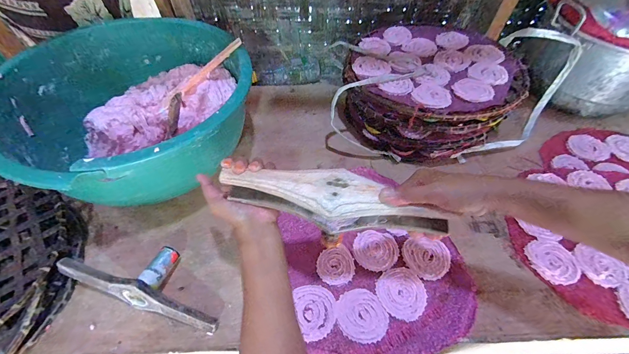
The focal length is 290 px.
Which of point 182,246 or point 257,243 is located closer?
point 257,243

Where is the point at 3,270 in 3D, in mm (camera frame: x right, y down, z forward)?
(-497, 149, 462)

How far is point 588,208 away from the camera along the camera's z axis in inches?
12.07

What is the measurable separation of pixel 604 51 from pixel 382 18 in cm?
51.3

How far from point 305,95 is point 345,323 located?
57.4 centimetres

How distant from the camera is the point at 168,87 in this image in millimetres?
652

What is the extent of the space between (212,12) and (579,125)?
1005 millimetres

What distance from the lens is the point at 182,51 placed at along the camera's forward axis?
0.695 metres

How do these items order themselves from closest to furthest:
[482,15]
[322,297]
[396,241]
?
[322,297], [396,241], [482,15]

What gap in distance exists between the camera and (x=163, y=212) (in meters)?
0.580

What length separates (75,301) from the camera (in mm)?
464

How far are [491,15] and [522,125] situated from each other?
32.3cm

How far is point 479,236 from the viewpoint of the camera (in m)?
0.545

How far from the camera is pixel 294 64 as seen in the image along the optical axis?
0.917 m

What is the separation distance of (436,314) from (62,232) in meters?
0.653

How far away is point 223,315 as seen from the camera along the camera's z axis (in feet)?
1.515

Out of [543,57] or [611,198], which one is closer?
[611,198]

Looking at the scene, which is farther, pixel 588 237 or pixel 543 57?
pixel 543 57

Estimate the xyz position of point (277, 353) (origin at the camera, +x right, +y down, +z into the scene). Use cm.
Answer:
(-4.3, 20.5, 33.7)

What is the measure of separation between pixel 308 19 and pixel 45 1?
622 mm

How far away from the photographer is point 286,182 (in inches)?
13.97

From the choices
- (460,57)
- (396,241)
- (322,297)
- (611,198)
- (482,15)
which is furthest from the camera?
(482,15)

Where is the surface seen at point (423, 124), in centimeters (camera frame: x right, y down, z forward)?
(21.5, -10.3, 56.8)
